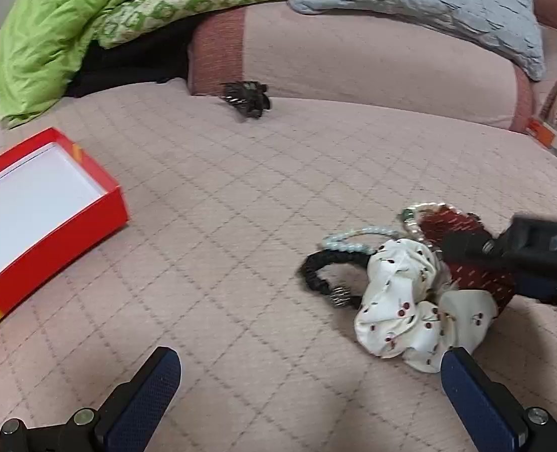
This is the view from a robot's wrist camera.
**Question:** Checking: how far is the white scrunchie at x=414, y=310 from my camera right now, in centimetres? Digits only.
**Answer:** 14.5

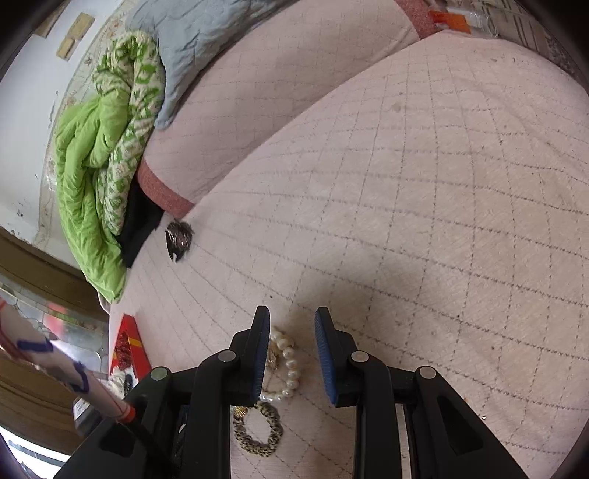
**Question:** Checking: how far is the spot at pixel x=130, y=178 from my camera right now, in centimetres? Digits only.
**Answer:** 42.2

